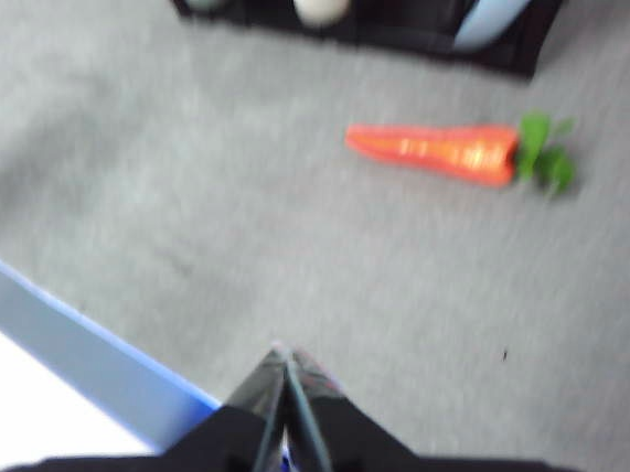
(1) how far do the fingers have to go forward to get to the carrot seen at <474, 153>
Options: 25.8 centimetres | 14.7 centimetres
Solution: 25.8 centimetres
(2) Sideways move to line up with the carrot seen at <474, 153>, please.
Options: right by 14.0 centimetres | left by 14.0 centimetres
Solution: right by 14.0 centimetres
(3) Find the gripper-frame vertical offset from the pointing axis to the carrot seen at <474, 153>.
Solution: Up by 1.4 centimetres.
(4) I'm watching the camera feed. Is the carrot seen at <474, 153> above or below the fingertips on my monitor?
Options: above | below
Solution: above
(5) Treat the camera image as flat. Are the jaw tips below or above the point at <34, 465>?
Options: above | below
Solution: above
